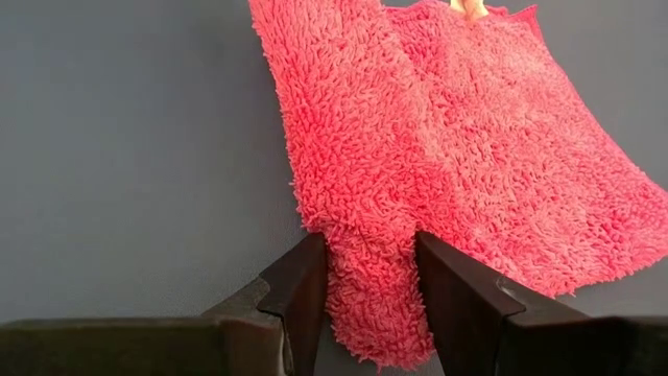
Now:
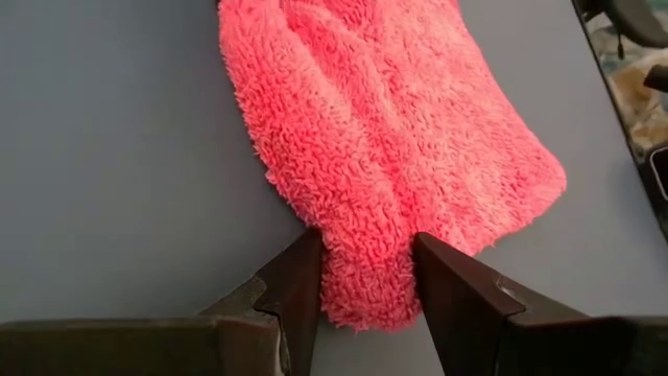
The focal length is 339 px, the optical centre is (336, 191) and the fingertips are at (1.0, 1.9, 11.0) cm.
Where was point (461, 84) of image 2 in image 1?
[540, 113]
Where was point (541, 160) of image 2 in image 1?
[650, 199]
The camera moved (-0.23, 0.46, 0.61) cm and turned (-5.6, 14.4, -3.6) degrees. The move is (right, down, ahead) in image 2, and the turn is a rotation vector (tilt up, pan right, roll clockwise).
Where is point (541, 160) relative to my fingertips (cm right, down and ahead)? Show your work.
In image 1: (650, 199)
Lens distortion: too large to triangulate
Depth by eye ≈ 14.4 cm
Right of the camera = (x - centre x) * depth / focal length = (541 - 336) * 14.4 / 339 = 8.7 cm
Down from the camera = (y - centre y) * depth / focal length = (160 - 191) * 14.4 / 339 = -1.3 cm
Offset = (right, down, depth) - fingertips = (8.7, -1.3, 14.4) - (1.0, 1.9, 11.0) = (7.7, -3.2, 3.4) cm
Between the fingers? no
